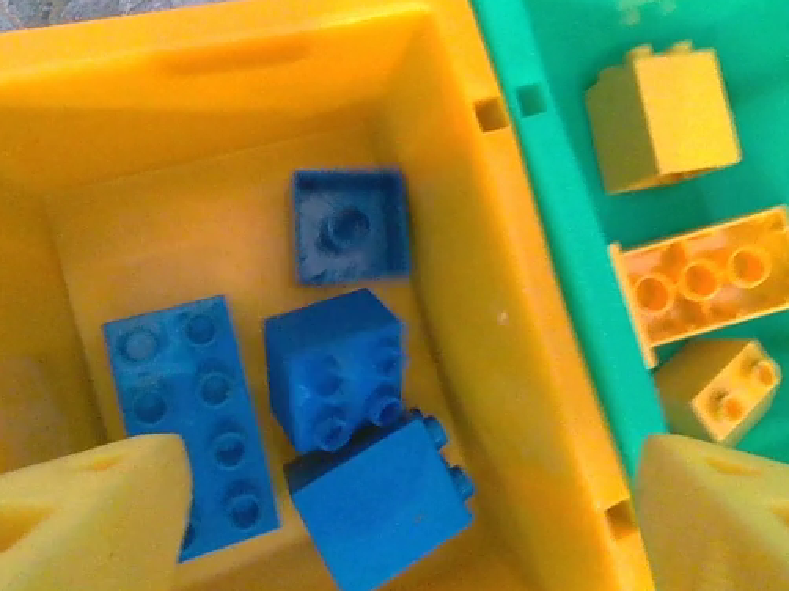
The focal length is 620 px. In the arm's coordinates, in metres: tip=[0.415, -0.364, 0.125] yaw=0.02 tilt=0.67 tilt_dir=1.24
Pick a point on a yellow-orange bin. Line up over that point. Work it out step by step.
Yellow-orange bin: pixel (208, 65)
Where the gripper would land: (342, 419)
Offset right in the image ≈ -0.034 m
Offset up in the image ≈ 0.076 m
Image right, in the arm's axes = (cos(yaw), sin(yaw)) = (cos(0.02), sin(0.02)) = (1.000, 0.020)
Image up, in the arm's axes = (-sin(yaw), cos(yaw)) = (-0.020, 1.000)
Move = offset right × image right + offset up × image up = -0.034 × (1.000, 0.020) + 0.076 × (-0.020, 1.000) = (-0.036, 0.075) m
Target = tip + move = (0.415, -0.364) + (-0.036, 0.075) = (0.379, -0.289) m
Distance to move = √((-0.036)² + 0.075²) = 0.083 m
Lined up to begin with (within 0.02 m)? 0.083 ≥ 0.02, so no
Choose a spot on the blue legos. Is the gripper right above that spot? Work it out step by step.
Blue legos: pixel (341, 371)
Where the gripper would land: (342, 419)
Offset right in the image ≈ -0.001 m
Offset up in the image ≈ 0.012 m
Image right, in the arm's axes = (cos(yaw), sin(yaw)) = (cos(0.02), sin(0.02)) = (1.000, 0.020)
Image up, in the arm's axes = (-sin(yaw), cos(yaw)) = (-0.020, 1.000)
Move = offset right × image right + offset up × image up = -0.001 × (1.000, 0.020) + 0.012 × (-0.020, 1.000) = (-0.001, 0.012) m
Target = tip + move = (0.415, -0.364) + (-0.001, 0.012) = (0.414, -0.352) m
Distance to move = √((-0.001)² + 0.012²) = 0.012 m
Lined up (within 0.02 m)? 0.012 < 0.02, so yes
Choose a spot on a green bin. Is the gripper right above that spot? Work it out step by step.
Green bin: pixel (561, 222)
Where the gripper would land: (342, 419)
Offset right in the image ≈ 0.039 m
Offset up in the image ≈ 0.044 m
Image right, in the arm's axes = (cos(yaw), sin(yaw)) = (cos(0.02), sin(0.02)) = (1.000, 0.020)
Image up, in the arm's axes = (-sin(yaw), cos(yaw)) = (-0.020, 1.000)
Move = offset right × image right + offset up × image up = 0.039 × (1.000, 0.020) + 0.044 × (-0.020, 1.000) = (0.038, 0.045) m
Target = tip + move = (0.415, -0.364) + (0.038, 0.045) = (0.453, -0.319) m
Distance to move = √(0.038² + 0.045²) = 0.059 m
Lined up (within 0.02 m)? 0.059 ≥ 0.02, so no
